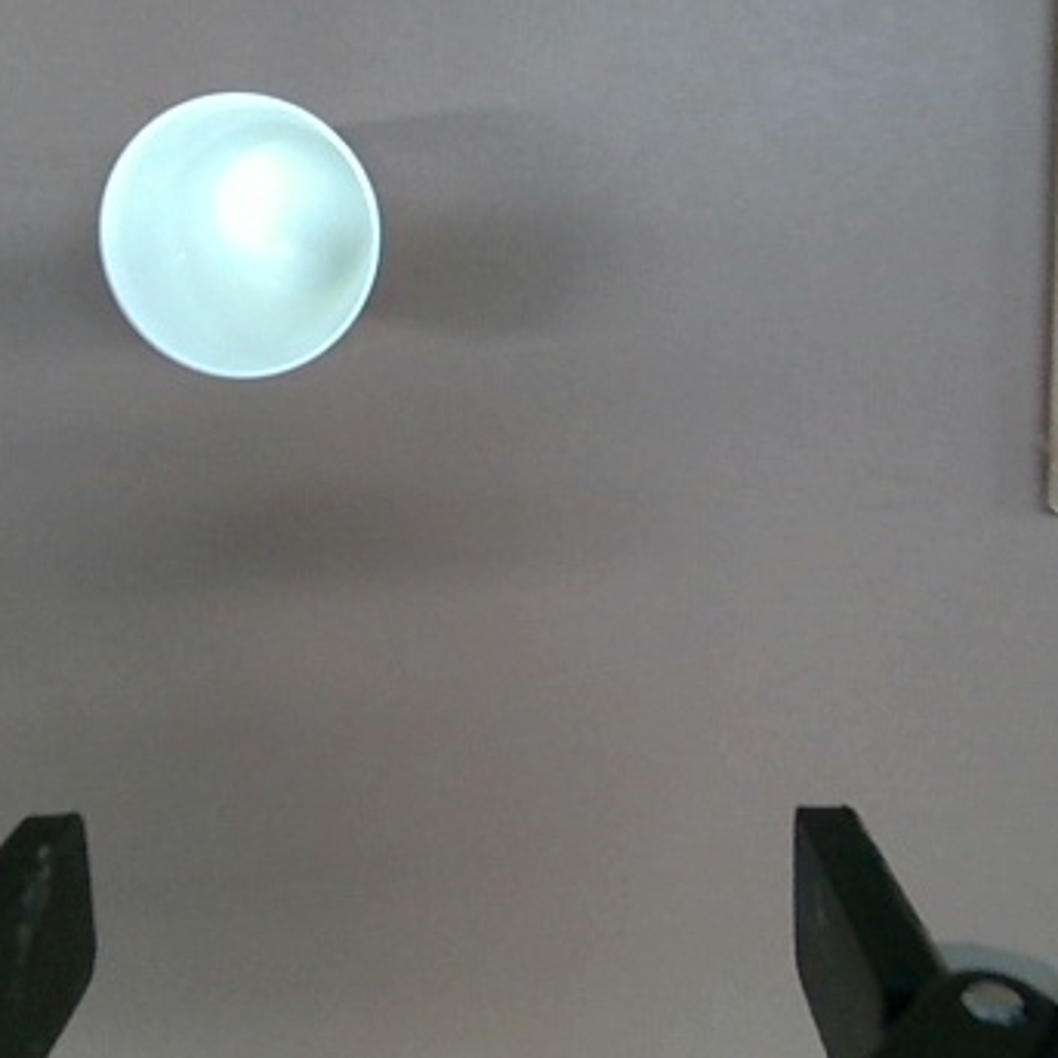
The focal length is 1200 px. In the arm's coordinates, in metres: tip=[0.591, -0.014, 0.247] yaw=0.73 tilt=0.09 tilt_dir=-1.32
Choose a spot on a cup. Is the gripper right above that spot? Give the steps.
Cup: pixel (242, 220)
Where the gripper would land: (511, 424)
Error right in the image ≈ -0.089 m
Error up in the image ≈ 0.070 m
Image right, in the arm's axes = (cos(yaw), sin(yaw)) = (cos(0.73), sin(0.73)) = (0.745, 0.667)
Image up, in the arm's axes = (-sin(yaw), cos(yaw)) = (-0.667, 0.745)
Move = error right · image right + error up · image up = -0.089 · (0.745, 0.667) + 0.070 · (-0.667, 0.745) = (-0.113, -0.007) m
New position = tip + move = (0.591, -0.014) + (-0.113, -0.007) = (0.478, -0.021) m
Distance to move = √((-0.113)² + (-0.007)²) = 0.113 m
Lined up (within 0.02 m)? 0.113 ≥ 0.02, so no
